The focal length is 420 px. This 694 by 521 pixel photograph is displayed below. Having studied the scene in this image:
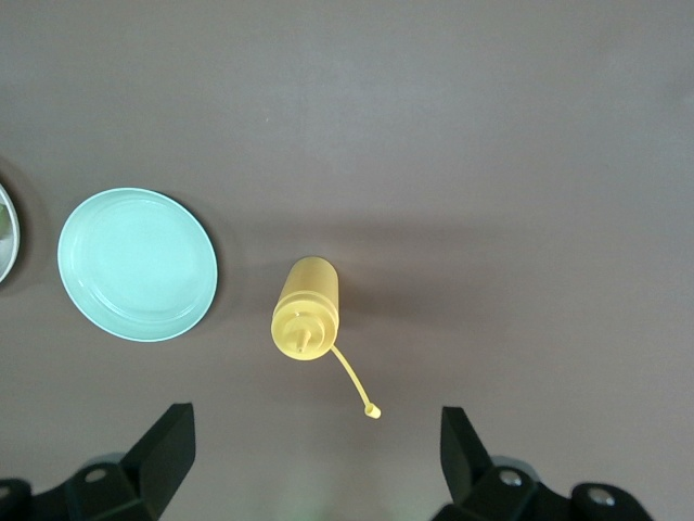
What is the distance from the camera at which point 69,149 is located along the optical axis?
1.674 ft

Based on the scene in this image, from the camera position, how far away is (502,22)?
18.63 inches

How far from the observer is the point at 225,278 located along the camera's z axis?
1.807ft

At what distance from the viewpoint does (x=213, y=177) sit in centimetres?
51.8

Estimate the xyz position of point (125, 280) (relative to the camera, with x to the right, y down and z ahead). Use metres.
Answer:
(-0.292, 0.024, 0.543)

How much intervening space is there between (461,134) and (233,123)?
27.4 centimetres

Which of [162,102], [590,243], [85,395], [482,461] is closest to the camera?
[482,461]

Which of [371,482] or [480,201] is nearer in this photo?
[480,201]

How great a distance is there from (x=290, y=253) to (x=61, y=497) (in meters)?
0.45

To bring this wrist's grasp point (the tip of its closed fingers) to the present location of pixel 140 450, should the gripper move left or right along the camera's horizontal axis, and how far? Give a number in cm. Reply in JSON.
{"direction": "left", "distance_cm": 4.8}

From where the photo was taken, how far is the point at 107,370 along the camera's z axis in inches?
23.04

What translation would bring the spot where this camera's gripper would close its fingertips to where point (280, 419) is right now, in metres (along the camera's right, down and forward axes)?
(-0.089, 0.167, 0.440)

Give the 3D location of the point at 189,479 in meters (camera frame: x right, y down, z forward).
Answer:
(-0.243, 0.328, 0.630)

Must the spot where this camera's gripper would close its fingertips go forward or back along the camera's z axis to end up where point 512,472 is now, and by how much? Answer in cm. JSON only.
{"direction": "back", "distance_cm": 6.0}

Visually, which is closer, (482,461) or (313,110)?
(482,461)

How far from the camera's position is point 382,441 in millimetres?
612

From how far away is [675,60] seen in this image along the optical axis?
483mm

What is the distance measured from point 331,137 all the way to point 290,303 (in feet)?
0.73

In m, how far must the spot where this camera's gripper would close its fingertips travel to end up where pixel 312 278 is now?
0.29

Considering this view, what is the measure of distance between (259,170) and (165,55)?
0.549ft

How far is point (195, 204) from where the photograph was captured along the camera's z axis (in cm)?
52.7

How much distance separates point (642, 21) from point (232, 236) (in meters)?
0.54

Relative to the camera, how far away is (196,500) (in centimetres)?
64.1

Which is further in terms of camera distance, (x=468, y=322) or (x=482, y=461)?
(x=468, y=322)

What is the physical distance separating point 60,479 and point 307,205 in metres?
0.57

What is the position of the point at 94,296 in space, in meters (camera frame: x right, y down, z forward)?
(-0.333, 0.045, 0.545)

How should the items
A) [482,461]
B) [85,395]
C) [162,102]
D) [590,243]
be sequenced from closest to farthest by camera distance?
[482,461], [162,102], [590,243], [85,395]
